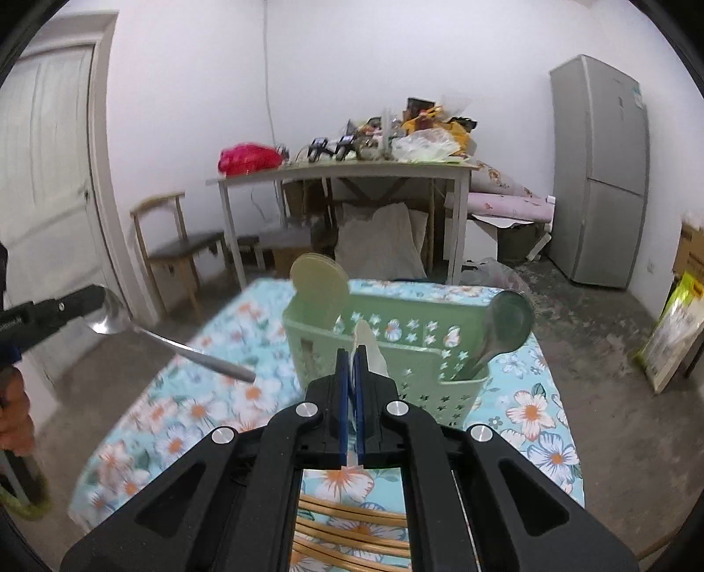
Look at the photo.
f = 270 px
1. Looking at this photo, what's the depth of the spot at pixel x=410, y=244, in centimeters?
The camera sees the spot at pixel x=410, y=244 at a depth of 154 cm.
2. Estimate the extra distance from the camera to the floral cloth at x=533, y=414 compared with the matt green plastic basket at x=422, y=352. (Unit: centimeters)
The distance from the camera to the floral cloth at x=533, y=414 exceeds that to the matt green plastic basket at x=422, y=352 by 6 cm.
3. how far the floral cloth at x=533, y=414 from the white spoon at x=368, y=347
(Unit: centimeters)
The actual distance between the floral cloth at x=533, y=414 and the white spoon at x=368, y=347 is close to 26 cm.
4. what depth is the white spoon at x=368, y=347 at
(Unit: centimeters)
The white spoon at x=368, y=347 is at a depth of 12 cm.
